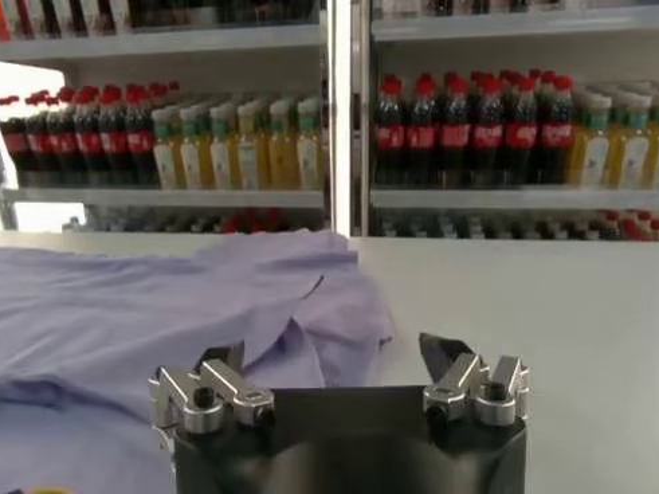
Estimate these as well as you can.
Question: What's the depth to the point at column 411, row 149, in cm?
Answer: The point at column 411, row 149 appears at a camera distance of 100.4 centimetres.

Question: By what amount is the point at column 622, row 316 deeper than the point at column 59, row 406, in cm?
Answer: From the camera, the point at column 622, row 316 is more distant than the point at column 59, row 406 by 8.1 centimetres.

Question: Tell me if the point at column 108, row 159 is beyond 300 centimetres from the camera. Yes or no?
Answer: No.

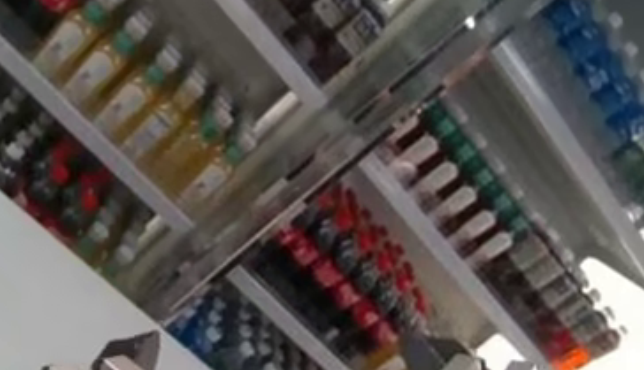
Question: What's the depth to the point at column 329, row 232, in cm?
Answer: The point at column 329, row 232 appears at a camera distance of 122.7 centimetres.

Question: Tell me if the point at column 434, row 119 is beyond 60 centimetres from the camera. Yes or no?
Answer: Yes.

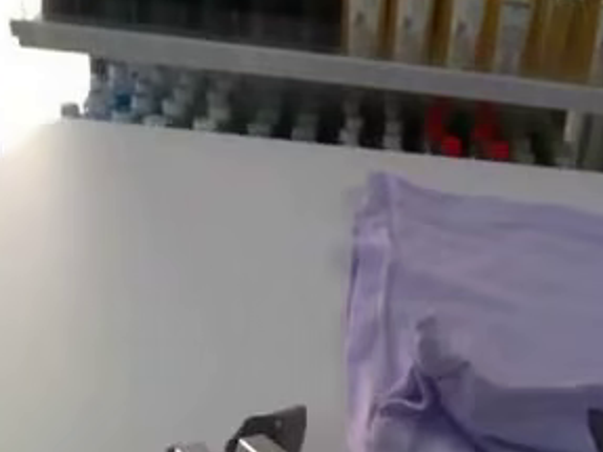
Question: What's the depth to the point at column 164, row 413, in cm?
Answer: The point at column 164, row 413 appears at a camera distance of 28.0 centimetres.

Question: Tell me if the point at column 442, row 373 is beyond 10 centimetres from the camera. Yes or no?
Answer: Yes.

